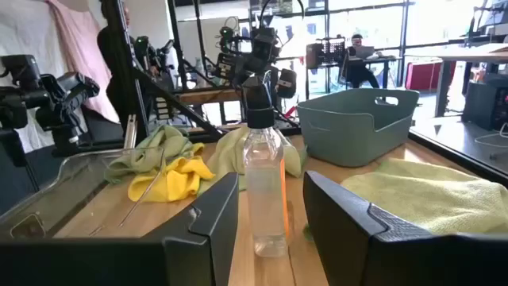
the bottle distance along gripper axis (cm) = 15
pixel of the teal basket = [357, 122]
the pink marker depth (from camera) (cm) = not in view
